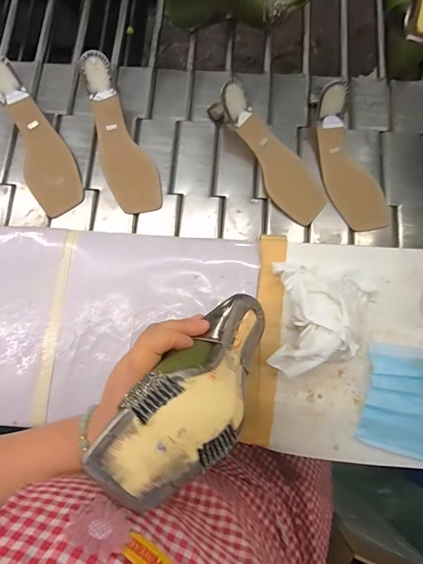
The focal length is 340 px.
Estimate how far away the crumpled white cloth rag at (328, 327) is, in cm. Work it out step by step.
Opposite edges: (291, 263), (291, 378)
True size: about 13.1 cm
Size in pixels = 378 - 263 = 115 px
Distance = focal length * true size / size in pixels = 340 * 13.1 / 115 = 38.7 cm
